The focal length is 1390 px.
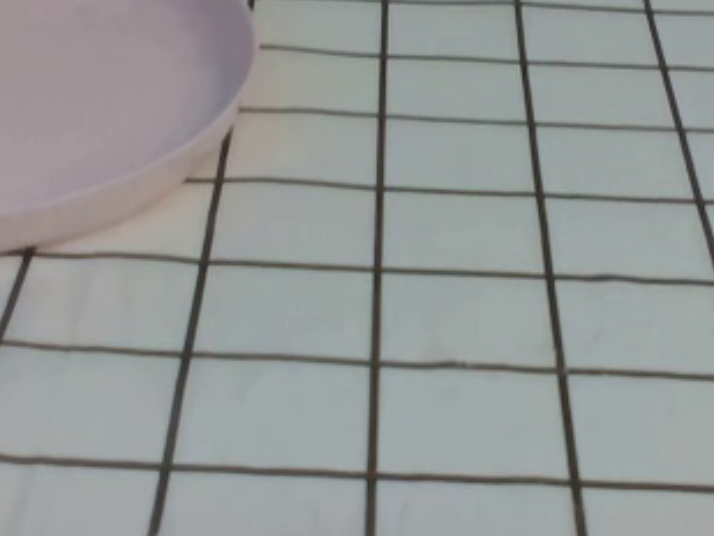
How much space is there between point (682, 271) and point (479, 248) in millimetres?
64

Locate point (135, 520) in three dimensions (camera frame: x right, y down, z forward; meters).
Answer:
(-0.056, 0.064, 0.351)

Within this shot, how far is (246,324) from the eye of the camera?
40.6cm

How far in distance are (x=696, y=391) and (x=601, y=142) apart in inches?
4.80

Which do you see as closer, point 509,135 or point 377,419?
point 377,419

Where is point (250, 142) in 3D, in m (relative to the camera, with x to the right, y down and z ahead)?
(-0.036, -0.042, 0.473)

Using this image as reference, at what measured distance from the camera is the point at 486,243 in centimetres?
43.9

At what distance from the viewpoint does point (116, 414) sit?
1.240ft

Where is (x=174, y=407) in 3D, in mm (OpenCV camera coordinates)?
(-50, 38, 380)

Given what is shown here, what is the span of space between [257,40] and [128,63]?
1.82 inches

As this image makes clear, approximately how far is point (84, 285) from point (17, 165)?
0.056 m

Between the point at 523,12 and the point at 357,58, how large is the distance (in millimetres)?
77

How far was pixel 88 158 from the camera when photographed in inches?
17.78

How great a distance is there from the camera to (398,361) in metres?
0.397

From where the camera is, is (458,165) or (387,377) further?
(458,165)

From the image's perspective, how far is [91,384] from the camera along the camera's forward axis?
38.5 cm

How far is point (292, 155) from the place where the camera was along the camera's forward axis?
46.9 centimetres

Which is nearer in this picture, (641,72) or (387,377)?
(387,377)

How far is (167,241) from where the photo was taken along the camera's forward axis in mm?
431

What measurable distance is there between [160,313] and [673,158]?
189mm

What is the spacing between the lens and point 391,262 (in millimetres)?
430
